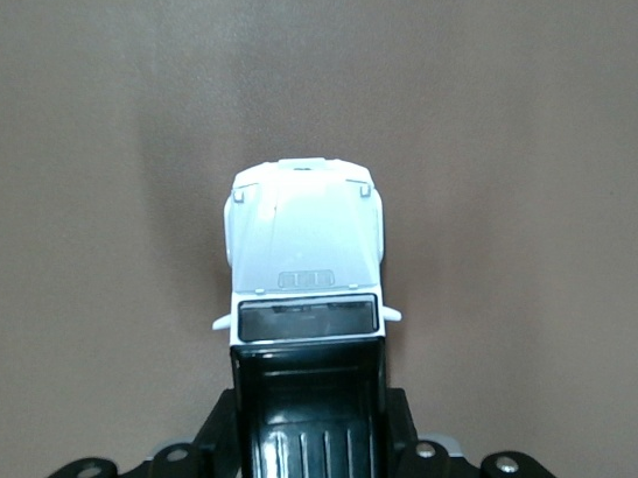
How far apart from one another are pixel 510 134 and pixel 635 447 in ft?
0.472

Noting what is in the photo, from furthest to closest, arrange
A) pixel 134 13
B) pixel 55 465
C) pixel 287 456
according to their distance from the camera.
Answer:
pixel 55 465, pixel 134 13, pixel 287 456

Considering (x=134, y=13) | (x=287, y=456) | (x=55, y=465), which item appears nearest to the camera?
(x=287, y=456)

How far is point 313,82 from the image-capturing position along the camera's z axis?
0.537 ft

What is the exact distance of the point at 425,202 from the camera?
170 mm

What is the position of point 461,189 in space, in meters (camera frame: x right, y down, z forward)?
(0.054, -0.019, 0.169)

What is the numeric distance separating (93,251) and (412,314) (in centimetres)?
12.2

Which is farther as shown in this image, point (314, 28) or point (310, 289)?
point (314, 28)

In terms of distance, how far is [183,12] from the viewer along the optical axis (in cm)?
16.0

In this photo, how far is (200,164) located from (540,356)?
0.153 m

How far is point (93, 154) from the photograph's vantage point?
166mm

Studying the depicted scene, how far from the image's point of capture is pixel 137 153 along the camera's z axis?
166mm

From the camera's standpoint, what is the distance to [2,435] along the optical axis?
0.178 m

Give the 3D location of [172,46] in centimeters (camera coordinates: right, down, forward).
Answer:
(-5.2, -6.8, 16.2)

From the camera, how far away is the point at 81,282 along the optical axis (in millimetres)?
172

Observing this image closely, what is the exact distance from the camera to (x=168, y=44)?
162 millimetres

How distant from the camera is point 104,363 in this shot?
0.176 m

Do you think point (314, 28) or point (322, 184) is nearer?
point (322, 184)

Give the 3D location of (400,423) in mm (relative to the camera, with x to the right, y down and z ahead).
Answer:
(24, 55, 131)

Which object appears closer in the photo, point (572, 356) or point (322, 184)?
point (322, 184)

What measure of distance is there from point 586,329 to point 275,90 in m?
0.154

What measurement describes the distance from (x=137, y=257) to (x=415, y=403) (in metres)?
0.122

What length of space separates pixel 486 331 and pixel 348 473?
0.268 ft
